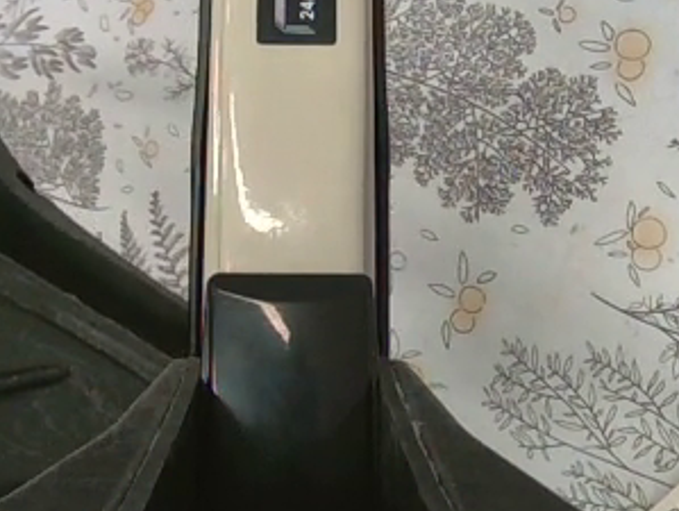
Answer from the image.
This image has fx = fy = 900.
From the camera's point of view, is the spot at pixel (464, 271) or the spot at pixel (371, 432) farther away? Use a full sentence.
Out of the spot at pixel (371, 432) and the spot at pixel (464, 271), the one further from the camera is the spot at pixel (464, 271).
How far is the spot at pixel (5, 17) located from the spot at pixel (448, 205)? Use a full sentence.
The distance of the spot at pixel (5, 17) from the spot at pixel (448, 205) is about 0.270 metres.
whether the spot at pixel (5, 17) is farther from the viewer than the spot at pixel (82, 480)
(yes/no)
Yes
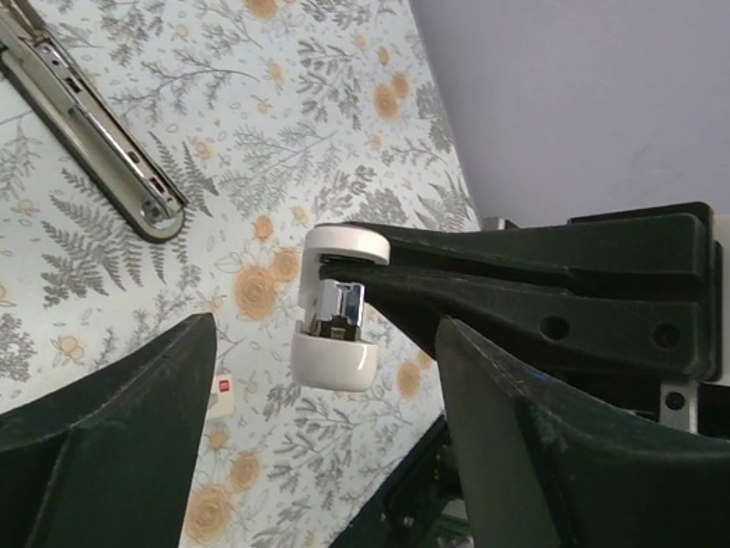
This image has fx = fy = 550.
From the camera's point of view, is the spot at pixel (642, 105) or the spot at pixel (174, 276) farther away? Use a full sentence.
Out of the spot at pixel (174, 276) and the spot at pixel (642, 105), the one further from the camera is the spot at pixel (642, 105).
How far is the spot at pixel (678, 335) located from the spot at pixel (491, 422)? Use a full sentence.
The distance of the spot at pixel (678, 335) from the spot at pixel (491, 422) is about 0.103 metres.
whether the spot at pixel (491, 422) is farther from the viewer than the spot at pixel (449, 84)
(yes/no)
No
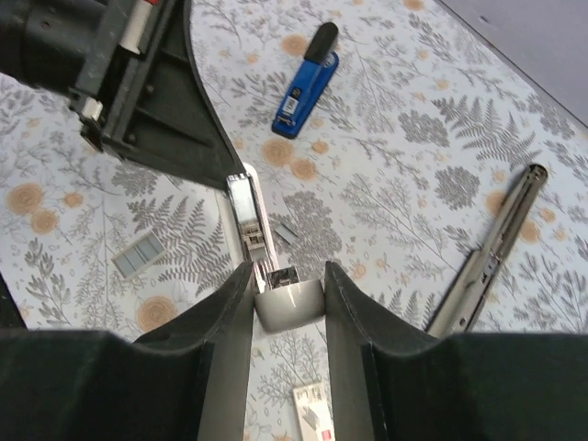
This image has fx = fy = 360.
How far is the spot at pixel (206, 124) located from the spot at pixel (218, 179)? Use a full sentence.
The distance of the spot at pixel (206, 124) from the spot at pixel (218, 179) is about 0.034 metres.
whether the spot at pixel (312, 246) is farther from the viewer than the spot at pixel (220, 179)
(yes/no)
Yes
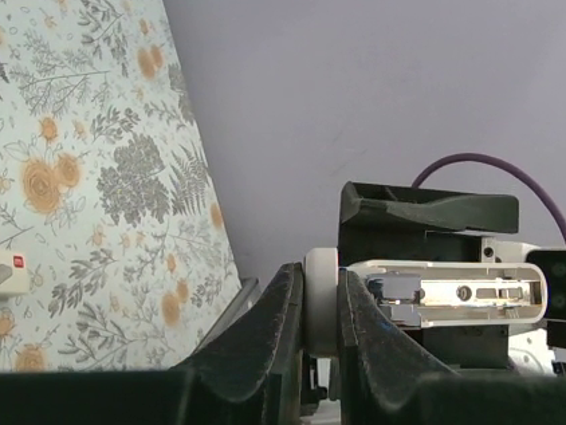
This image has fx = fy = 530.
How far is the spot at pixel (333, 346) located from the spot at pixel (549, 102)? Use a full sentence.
The distance of the spot at pixel (333, 346) from the spot at pixel (549, 102) is about 0.722 metres.
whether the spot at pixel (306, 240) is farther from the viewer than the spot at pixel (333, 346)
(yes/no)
Yes
